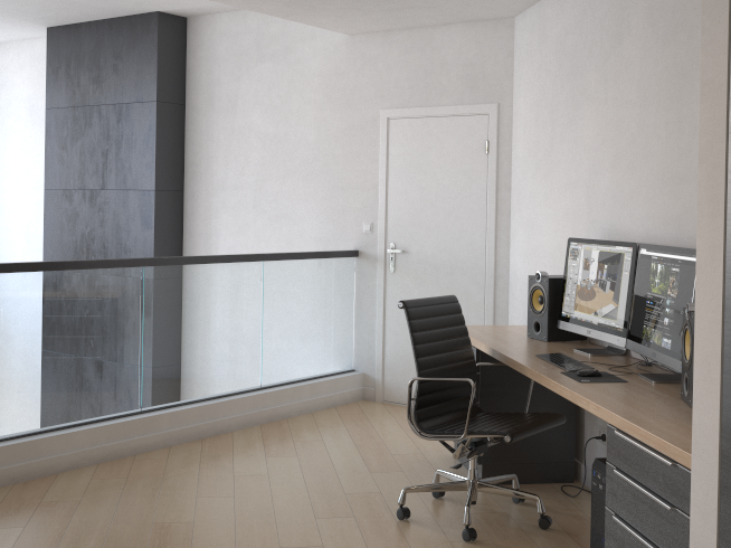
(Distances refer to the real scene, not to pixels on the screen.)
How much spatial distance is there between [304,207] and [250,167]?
655 millimetres

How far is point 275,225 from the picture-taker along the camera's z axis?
7837 mm

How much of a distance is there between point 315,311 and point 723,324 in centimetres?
465

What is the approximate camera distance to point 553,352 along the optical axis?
15.3 feet

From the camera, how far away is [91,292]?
548cm

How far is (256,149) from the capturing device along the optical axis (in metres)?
7.93

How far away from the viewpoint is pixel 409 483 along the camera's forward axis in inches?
203

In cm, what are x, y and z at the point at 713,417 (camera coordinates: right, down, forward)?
(91, 38, 261)

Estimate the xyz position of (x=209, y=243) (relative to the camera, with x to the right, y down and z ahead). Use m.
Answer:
(-1.30, -0.26, 8.29)

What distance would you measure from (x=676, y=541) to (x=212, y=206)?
19.6 ft

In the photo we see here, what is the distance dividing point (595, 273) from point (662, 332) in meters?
0.80

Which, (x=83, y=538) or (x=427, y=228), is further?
(x=427, y=228)

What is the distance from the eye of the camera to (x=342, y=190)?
742 cm

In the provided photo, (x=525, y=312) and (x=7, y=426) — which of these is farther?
(x=525, y=312)

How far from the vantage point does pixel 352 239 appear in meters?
7.38

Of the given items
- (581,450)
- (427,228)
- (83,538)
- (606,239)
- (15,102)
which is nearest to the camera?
(83,538)

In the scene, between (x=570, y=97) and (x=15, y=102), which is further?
(x=15, y=102)

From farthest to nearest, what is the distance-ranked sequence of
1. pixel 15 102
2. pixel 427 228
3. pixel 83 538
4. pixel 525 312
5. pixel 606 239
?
pixel 15 102
pixel 427 228
pixel 525 312
pixel 606 239
pixel 83 538

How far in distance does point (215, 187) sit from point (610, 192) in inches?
165

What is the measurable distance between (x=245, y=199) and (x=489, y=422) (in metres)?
4.03

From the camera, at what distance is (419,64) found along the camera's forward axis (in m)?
6.95

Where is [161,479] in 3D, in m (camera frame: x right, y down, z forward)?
(-1.05, 1.05, 5.18)

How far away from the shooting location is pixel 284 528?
4.43 m
